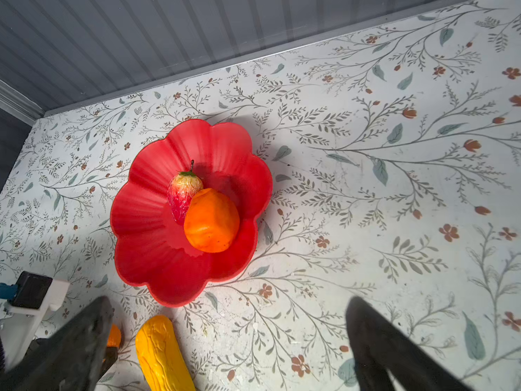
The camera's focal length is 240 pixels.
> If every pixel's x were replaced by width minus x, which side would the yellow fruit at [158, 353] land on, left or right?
right
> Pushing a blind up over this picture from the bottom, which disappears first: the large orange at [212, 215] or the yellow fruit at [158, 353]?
the yellow fruit
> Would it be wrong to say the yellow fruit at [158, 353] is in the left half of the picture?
no
